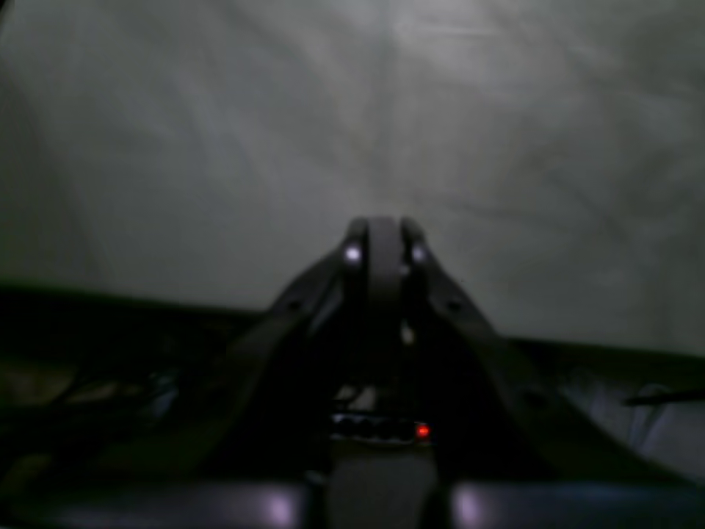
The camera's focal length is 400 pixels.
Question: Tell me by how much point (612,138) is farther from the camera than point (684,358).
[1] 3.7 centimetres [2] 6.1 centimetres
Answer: [1]

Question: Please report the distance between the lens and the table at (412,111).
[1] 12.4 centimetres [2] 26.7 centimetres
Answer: [2]

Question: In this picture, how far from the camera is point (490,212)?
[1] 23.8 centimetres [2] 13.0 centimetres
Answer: [1]

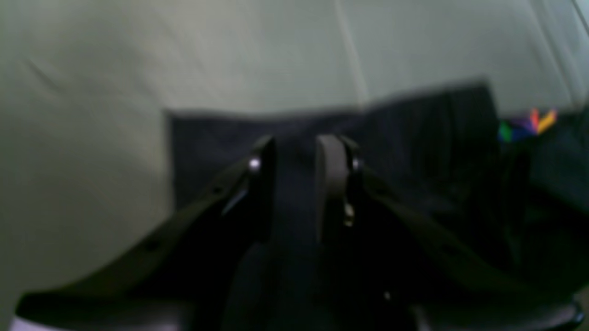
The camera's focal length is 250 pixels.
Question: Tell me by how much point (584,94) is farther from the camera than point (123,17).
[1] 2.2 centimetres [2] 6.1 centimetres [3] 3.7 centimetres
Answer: [2]

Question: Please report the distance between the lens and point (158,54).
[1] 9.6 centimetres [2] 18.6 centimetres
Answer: [2]

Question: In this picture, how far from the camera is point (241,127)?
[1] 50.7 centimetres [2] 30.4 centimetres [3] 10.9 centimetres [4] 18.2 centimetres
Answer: [4]

